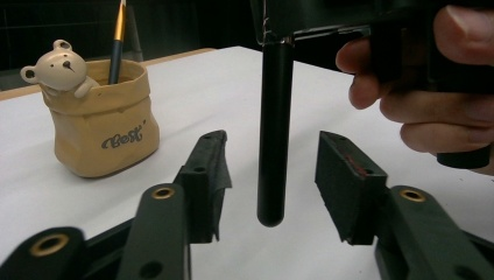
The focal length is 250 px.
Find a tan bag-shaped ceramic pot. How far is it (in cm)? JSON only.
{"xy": [107, 131], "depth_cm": 19.4}
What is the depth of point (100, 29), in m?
1.528
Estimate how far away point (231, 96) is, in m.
0.365
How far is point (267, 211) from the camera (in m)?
0.086
